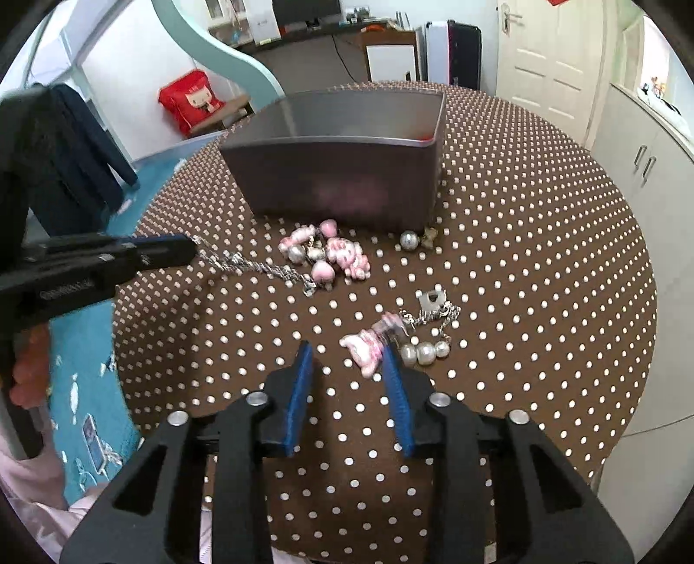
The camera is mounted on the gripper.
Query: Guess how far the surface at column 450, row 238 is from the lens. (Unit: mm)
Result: The surface at column 450, row 238 sits about 171 mm away.
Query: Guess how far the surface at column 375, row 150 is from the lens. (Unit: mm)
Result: The surface at column 375, row 150 sits about 121 mm away.
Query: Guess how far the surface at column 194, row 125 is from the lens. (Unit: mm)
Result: The surface at column 194, row 125 sits about 1323 mm away.
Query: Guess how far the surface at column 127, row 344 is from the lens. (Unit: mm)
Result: The surface at column 127, row 344 sits about 168 mm away.
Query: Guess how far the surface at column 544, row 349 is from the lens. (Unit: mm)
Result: The surface at column 544, row 349 sits about 120 mm away.
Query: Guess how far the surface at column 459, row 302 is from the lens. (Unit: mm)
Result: The surface at column 459, row 302 sits about 146 mm away.
